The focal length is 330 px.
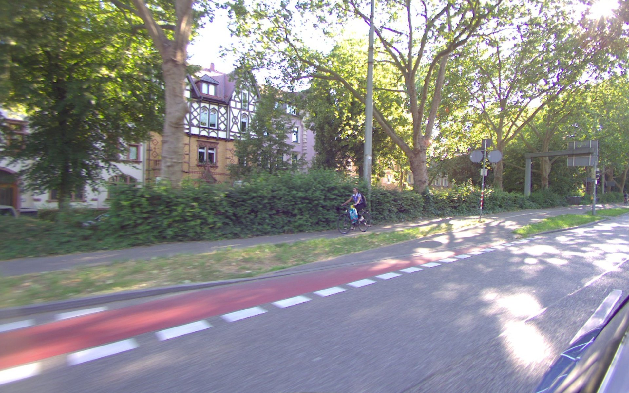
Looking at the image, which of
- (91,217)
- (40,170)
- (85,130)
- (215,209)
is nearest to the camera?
(91,217)

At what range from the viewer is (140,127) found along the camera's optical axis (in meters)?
17.3

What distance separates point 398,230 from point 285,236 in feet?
13.6

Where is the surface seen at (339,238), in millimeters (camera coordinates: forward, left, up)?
(9744, -867, -1312)

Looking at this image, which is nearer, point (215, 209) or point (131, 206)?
point (131, 206)

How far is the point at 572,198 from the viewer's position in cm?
3619

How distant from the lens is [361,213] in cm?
1149

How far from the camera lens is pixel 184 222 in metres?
8.82

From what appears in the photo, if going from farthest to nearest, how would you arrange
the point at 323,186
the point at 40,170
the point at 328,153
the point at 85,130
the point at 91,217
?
1. the point at 328,153
2. the point at 85,130
3. the point at 40,170
4. the point at 323,186
5. the point at 91,217

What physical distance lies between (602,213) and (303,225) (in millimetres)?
22884

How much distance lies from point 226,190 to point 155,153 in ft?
80.3

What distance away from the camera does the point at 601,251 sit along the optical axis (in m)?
8.49

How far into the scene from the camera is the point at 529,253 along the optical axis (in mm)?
8069

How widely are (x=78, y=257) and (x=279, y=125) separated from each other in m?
20.0

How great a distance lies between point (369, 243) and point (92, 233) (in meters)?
7.09

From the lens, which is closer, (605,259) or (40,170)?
(605,259)

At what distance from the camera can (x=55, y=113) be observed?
50.7 ft

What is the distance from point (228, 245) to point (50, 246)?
3748 millimetres

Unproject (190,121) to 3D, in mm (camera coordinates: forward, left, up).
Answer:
(33107, 12211, 6994)

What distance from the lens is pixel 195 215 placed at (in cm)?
899

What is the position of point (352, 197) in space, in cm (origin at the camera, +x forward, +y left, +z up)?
(1168, -150, -18)

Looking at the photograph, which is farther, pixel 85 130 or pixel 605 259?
pixel 85 130

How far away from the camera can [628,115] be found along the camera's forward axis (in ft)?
85.3
